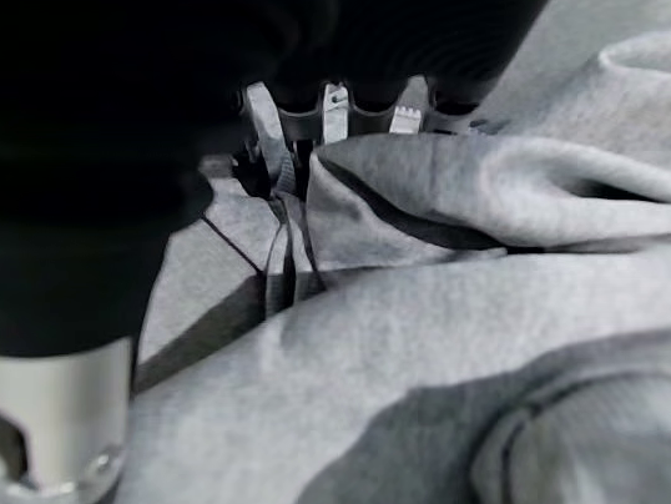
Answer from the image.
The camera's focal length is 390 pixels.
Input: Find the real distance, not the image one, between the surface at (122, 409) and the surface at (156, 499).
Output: My estimate is 1.0 inches.
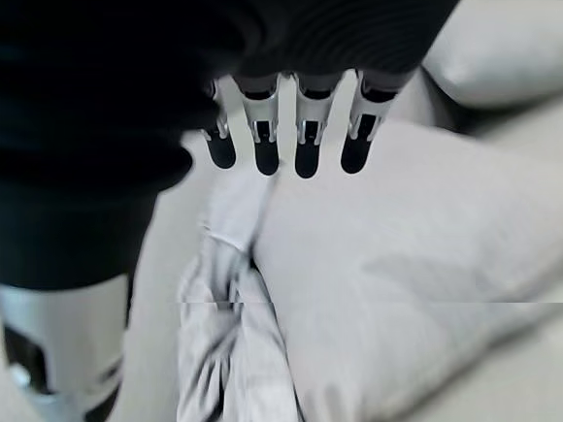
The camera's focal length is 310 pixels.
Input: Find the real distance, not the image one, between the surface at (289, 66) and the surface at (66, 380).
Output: My estimate is 3.5 inches.
